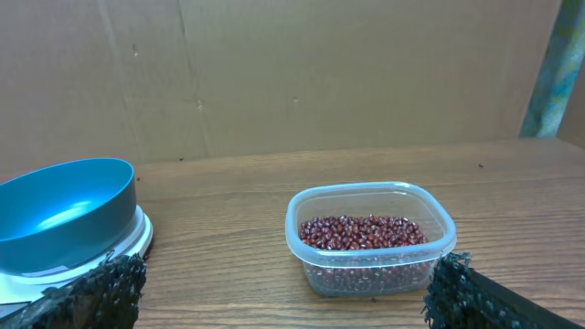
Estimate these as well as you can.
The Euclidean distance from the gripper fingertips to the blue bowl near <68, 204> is 42.2cm.
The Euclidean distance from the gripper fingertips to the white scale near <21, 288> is 36.3cm.
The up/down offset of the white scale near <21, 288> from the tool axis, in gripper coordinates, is 17.5cm down.
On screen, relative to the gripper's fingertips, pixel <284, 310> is lower.
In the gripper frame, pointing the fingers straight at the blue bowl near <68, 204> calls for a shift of 29.9cm left and 14.3cm down.
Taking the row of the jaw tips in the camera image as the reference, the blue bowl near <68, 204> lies above it.
